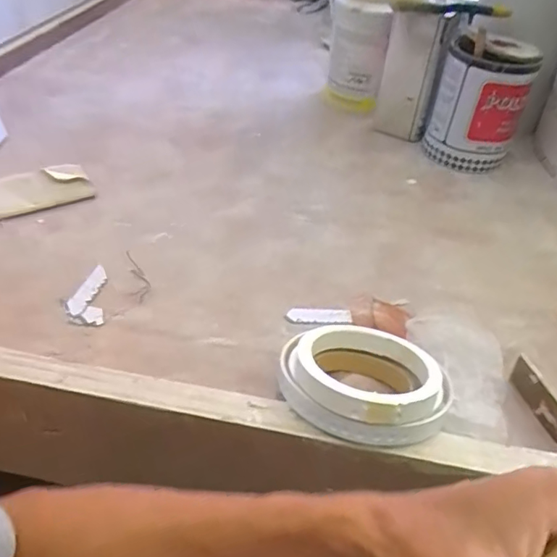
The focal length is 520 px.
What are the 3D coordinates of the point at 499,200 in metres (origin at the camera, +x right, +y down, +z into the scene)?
(0.402, -0.141, 0.948)

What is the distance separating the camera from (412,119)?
43.19 inches

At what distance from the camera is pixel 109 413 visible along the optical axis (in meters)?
0.52

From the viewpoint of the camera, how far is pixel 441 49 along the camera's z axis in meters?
1.02

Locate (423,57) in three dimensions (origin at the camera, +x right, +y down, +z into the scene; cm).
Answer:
(29.3, -44.7, 105.4)

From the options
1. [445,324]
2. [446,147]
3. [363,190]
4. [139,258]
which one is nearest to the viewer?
[445,324]

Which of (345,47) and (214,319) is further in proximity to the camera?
(345,47)

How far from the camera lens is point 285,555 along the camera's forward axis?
0.27 metres

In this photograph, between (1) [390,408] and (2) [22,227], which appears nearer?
(1) [390,408]

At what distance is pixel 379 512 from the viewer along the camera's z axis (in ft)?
0.82

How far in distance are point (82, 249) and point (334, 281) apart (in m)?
0.35

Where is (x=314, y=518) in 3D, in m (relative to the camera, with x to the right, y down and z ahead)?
(0.018, 0.120, 0.261)

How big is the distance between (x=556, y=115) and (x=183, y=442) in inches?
37.84

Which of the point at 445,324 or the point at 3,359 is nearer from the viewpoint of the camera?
the point at 3,359

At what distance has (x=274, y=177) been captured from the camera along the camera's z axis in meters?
0.94

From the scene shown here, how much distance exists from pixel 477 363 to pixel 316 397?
0.24m

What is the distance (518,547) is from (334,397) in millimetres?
262

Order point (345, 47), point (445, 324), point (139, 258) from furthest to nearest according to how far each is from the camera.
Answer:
1. point (345, 47)
2. point (139, 258)
3. point (445, 324)

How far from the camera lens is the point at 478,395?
0.58 metres

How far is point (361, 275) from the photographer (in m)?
0.74

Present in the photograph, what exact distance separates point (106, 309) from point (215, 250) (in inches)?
7.48

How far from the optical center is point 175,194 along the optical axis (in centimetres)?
82.2

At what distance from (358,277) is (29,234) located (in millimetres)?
472
